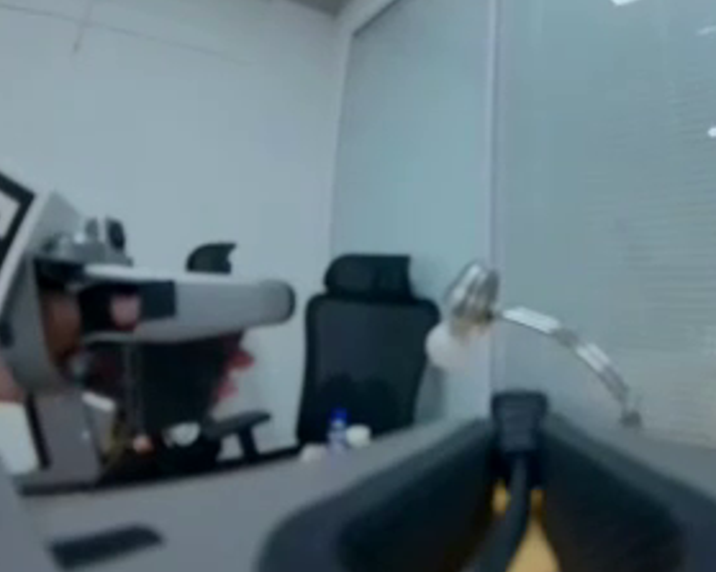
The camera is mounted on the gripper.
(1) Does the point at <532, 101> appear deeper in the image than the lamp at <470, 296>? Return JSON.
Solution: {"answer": true}
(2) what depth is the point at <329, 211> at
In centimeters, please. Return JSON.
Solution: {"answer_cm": 218.3}
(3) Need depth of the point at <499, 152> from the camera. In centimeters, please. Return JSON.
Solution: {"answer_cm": 104.4}
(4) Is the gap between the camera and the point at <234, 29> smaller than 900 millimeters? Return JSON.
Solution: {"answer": false}
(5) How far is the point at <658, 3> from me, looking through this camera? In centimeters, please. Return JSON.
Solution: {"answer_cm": 55.5}
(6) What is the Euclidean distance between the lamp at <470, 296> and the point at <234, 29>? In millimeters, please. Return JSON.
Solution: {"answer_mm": 2290}
